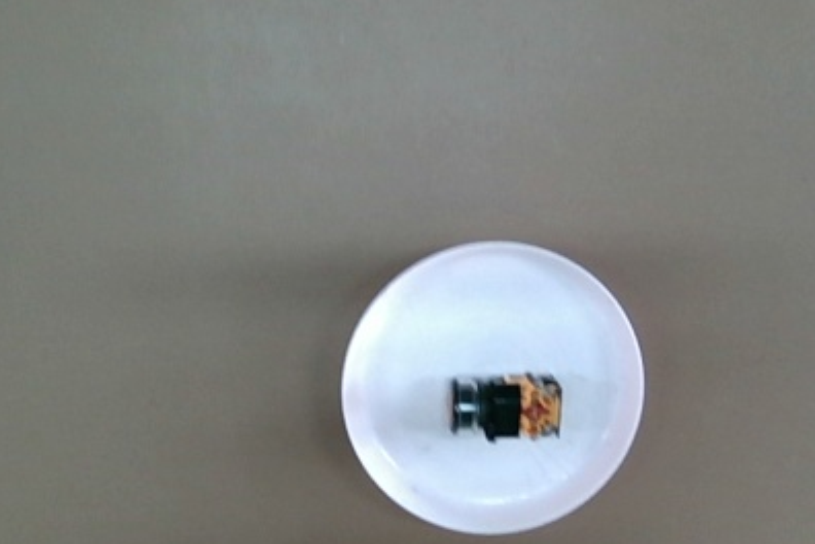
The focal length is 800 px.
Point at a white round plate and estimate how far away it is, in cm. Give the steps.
Position in the image: (482, 310)
Edges: (342, 388), (643, 388)
Span in pixels = 643 - 342 = 301 px
Real span: about 18.6 cm
Depth = focal length * real span / span in pixels = 800 * 18.6 / 301 = 49.4 cm
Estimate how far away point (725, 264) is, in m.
0.496
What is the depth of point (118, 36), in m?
0.444
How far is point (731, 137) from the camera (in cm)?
47.8
